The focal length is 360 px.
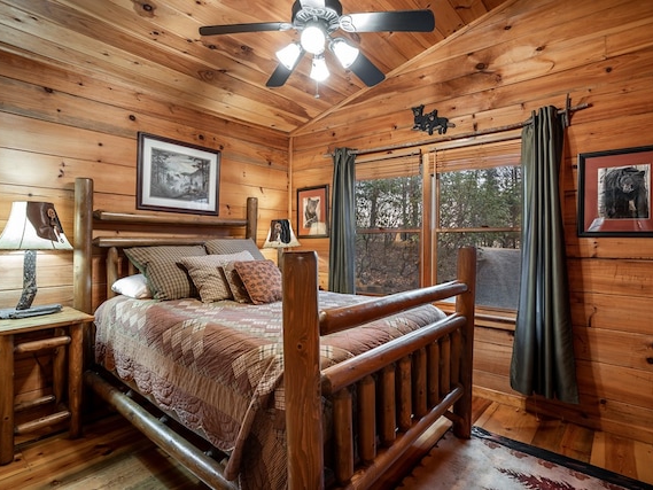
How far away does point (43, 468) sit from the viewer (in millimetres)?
1796

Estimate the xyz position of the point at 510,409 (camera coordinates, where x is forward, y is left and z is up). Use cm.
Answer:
(260, -130, -116)

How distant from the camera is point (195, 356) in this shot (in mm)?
1509

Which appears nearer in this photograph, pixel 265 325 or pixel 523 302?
pixel 265 325

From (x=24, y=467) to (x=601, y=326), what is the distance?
3395mm

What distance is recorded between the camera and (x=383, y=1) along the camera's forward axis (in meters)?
2.38

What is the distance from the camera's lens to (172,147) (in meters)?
2.97

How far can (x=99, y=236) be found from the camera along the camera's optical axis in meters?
2.54

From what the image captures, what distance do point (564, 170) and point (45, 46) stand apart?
11.2ft

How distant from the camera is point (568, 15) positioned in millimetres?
2457

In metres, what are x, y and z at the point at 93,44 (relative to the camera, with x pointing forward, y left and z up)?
(2.27, 1.50, 1.29)

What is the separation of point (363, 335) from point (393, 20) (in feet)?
4.90

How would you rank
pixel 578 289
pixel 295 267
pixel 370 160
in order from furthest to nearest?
pixel 370 160, pixel 578 289, pixel 295 267

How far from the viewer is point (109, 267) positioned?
8.27 feet

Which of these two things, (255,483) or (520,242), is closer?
(255,483)

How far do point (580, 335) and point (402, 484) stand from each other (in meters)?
1.55

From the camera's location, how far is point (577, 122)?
7.88ft

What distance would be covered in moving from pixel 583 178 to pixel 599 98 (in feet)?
1.66

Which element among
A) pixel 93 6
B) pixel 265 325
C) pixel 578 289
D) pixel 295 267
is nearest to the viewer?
pixel 295 267

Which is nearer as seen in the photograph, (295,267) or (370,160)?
(295,267)

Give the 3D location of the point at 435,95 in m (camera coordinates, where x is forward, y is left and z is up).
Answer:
(3.03, -0.90, 1.24)

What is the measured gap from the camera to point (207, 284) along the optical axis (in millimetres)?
2343

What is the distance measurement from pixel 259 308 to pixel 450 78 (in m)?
2.36
